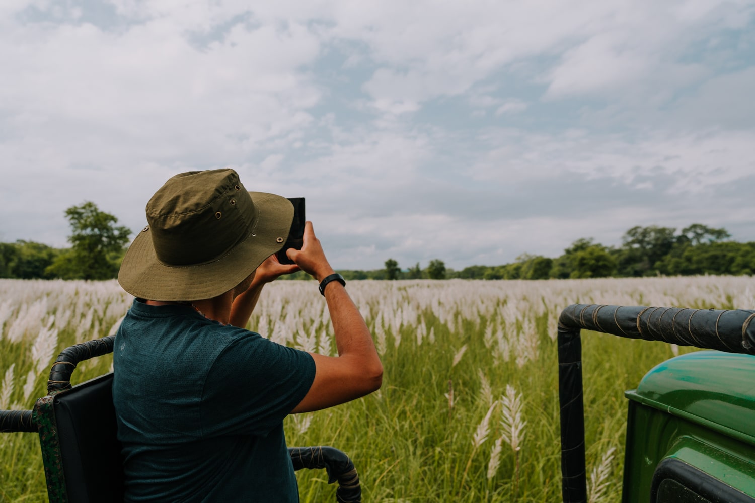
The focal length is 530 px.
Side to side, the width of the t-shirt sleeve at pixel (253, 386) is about 0.210 m.
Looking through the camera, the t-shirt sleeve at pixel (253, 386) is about 0.874 m away.
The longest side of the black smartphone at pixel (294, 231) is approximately 0.146 m.
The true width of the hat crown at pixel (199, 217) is 0.189 m.
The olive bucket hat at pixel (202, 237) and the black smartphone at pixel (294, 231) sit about 0.248 m from each other.
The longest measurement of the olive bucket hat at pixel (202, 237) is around 0.331 m.
